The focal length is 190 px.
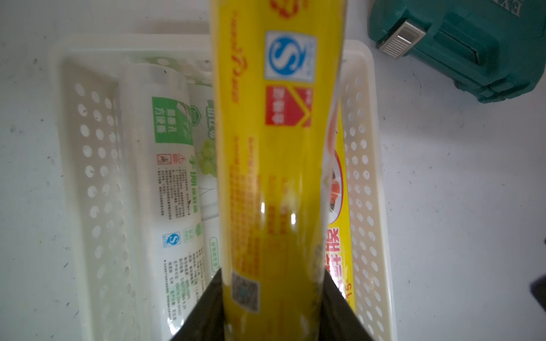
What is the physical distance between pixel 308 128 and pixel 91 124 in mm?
180

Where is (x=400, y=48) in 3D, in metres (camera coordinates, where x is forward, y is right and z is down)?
(0.256, 0.172, -0.152)

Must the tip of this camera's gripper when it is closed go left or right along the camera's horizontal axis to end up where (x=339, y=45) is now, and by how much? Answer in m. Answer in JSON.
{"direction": "right", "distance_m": 0.021}

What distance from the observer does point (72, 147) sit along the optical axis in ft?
0.446

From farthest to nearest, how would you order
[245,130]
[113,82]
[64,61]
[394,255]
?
[394,255]
[113,82]
[64,61]
[245,130]

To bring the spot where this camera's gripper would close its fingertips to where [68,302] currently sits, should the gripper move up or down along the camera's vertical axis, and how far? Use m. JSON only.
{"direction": "down", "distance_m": 0.081}

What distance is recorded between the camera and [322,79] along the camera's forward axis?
0.058 meters

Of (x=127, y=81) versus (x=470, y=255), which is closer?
(x=127, y=81)

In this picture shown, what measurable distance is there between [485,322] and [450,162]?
25.2cm

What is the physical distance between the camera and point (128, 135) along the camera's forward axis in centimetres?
13.7

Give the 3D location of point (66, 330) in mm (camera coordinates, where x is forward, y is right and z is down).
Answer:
(199, -215, 158)

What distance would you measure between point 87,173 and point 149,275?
0.086 metres

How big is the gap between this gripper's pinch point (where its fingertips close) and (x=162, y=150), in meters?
0.108

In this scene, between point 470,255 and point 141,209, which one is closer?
point 141,209

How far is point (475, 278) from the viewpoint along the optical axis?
303 millimetres

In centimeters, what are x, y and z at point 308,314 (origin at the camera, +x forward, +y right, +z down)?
(7.0, 1.4, 5.0)

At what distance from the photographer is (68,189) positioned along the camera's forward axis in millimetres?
133

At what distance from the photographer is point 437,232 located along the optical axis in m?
0.290

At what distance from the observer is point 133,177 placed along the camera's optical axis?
136 mm

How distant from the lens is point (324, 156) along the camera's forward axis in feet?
0.212

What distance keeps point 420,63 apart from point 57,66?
1.346 ft

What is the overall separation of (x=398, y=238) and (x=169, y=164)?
0.309 metres

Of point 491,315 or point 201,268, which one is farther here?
point 491,315

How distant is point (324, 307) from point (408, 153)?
28.3 centimetres

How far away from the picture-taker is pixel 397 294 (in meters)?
0.276

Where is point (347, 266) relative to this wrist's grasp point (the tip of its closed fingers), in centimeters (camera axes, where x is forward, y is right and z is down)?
(10.7, 7.9, 4.6)

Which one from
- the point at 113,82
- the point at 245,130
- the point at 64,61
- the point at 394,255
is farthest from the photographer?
the point at 394,255
